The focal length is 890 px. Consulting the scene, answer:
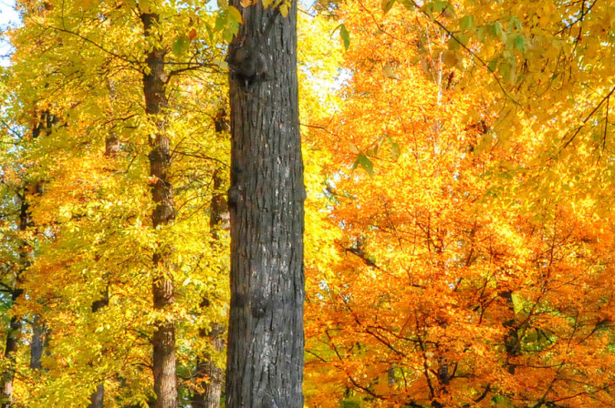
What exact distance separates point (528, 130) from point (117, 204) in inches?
223

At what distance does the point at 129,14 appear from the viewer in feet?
37.3

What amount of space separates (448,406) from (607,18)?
283 inches

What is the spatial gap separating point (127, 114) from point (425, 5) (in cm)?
825

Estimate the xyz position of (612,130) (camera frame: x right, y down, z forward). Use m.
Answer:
(3.76, -0.92, 10.63)

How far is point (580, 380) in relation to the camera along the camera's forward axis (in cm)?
1420

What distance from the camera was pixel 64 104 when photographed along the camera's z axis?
39.7 ft

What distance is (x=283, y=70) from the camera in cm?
594

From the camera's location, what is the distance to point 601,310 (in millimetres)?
14700

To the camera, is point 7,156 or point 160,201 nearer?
point 160,201

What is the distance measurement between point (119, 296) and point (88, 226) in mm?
916

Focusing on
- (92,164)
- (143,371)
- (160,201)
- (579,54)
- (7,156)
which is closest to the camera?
(579,54)

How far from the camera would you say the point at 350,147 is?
15.6 m

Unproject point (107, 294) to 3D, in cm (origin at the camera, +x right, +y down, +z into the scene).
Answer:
(-270, 127, 1281)

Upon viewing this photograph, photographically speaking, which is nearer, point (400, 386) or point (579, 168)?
point (579, 168)

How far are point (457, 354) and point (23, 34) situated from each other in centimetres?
727

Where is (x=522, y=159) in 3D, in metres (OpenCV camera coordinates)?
(3.81, -0.79, 15.47)

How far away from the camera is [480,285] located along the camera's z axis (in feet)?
44.6

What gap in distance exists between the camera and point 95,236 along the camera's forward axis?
1109cm

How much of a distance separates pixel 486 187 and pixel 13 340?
557 inches

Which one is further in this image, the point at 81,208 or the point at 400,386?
the point at 400,386

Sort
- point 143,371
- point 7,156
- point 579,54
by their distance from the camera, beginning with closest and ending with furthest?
point 579,54 < point 143,371 < point 7,156

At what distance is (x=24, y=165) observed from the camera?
21.1 m
